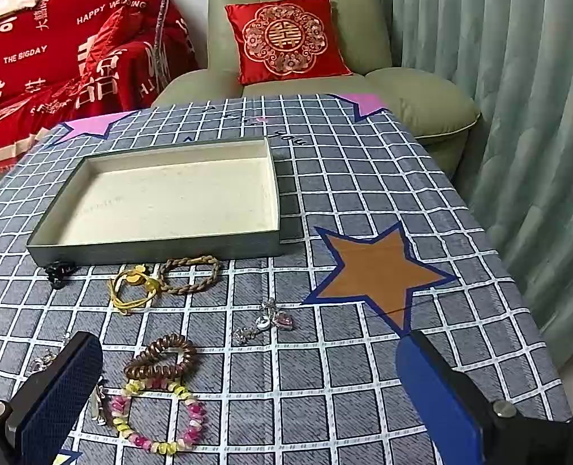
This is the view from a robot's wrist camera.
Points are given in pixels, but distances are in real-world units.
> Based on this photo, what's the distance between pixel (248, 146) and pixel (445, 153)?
Around 28.3 inches, point to point.
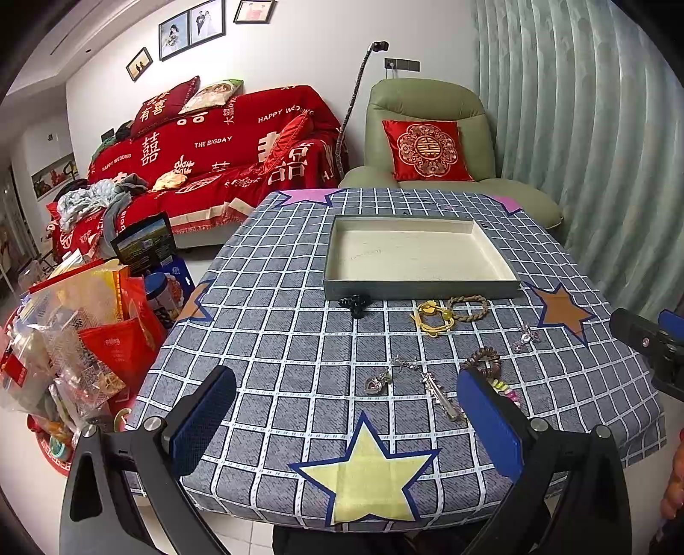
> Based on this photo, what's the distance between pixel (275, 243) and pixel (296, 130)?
Around 36.8 inches, point to point.
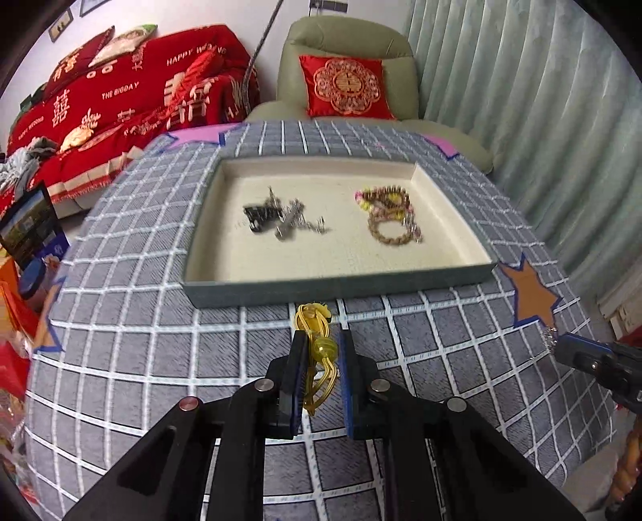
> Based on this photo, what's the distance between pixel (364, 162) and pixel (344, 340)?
Around 11.5 inches, point to point.
